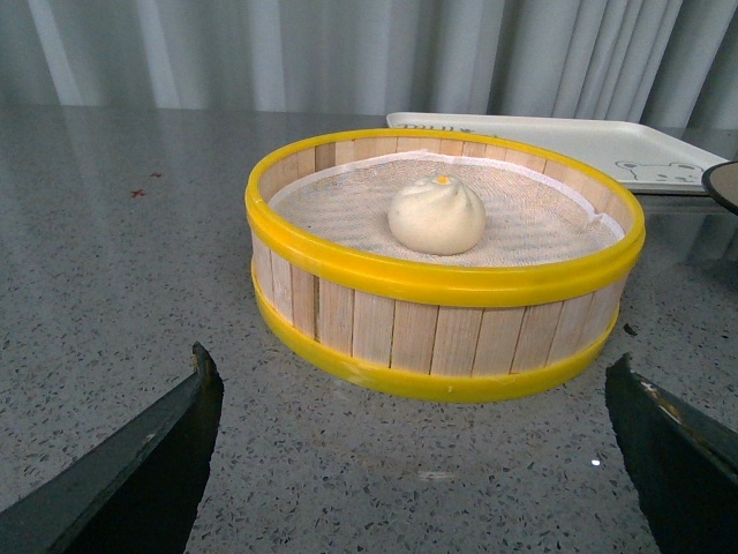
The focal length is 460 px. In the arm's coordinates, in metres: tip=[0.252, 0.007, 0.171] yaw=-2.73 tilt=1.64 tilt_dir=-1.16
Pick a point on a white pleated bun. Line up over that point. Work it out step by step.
White pleated bun: at (437, 215)
Going straight down, the gripper lands: below the image
Error right in the image ≈ 0.030 m
Error up in the image ≈ 0.161 m
Image right, in the arm's axes = (cos(yaw), sin(yaw)) = (cos(-2.73), sin(-2.73)) = (-0.916, -0.400)
Image up, in the arm's axes = (-sin(yaw), cos(yaw)) = (0.400, -0.916)
Move = error right × image right + error up × image up = 0.030 × (-0.916, -0.400) + 0.161 × (0.400, -0.916) = (0.037, -0.159) m
Goal = tip + move = (0.252, 0.007) + (0.037, -0.159) = (0.289, -0.152) m
Length of the move = √(0.037² + (-0.159)²) = 0.163 m
Lined up already (within 0.02 m)? 0.163 ≥ 0.02, so no
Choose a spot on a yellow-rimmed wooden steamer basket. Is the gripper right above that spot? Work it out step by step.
Yellow-rimmed wooden steamer basket: at (438, 335)
Going straight down, the gripper lands: below the image
Error right in the image ≈ 0.020 m
Error up in the image ≈ 0.076 m
Image right, in the arm's axes = (cos(yaw), sin(yaw)) = (cos(-2.73), sin(-2.73)) = (-0.916, -0.400)
Image up, in the arm's axes = (-sin(yaw), cos(yaw)) = (0.400, -0.916)
Move = error right × image right + error up × image up = 0.020 × (-0.916, -0.400) + 0.076 × (0.400, -0.916) = (0.012, -0.078) m
Goal = tip + move = (0.252, 0.007) + (0.012, -0.078) = (0.264, -0.071) m
Length of the move = √(0.012² + (-0.078)²) = 0.079 m
Lined up (within 0.02 m)? 0.079 ≥ 0.02, so no
